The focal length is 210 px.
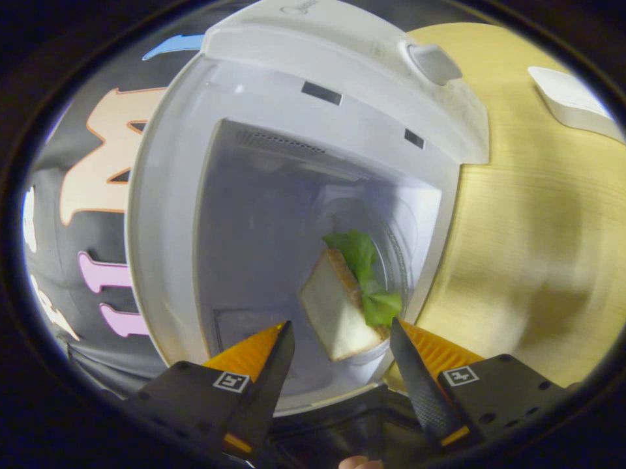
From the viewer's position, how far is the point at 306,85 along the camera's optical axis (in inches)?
3.28

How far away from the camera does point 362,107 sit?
0.331ft

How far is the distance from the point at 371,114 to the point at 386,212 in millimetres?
123

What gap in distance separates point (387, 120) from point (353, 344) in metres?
0.207

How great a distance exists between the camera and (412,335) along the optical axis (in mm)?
104

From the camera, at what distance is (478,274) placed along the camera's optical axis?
0.155m

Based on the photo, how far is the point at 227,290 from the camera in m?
0.311

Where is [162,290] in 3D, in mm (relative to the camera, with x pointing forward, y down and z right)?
(78, 29, -74)

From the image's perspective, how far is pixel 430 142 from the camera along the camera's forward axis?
132 mm

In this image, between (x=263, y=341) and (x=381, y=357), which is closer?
(x=263, y=341)

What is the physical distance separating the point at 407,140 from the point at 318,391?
11.60 inches

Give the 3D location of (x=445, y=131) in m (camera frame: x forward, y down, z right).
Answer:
(0.112, -0.087, 0.092)

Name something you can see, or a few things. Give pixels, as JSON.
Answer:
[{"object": "round glass turntable", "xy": [398, 254]}]

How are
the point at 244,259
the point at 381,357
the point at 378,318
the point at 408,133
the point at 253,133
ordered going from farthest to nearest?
the point at 244,259 > the point at 381,357 > the point at 378,318 > the point at 408,133 > the point at 253,133

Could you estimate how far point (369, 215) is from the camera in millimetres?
225

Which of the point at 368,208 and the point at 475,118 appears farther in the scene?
the point at 368,208

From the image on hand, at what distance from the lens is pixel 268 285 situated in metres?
0.343

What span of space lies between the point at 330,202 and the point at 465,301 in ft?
0.721
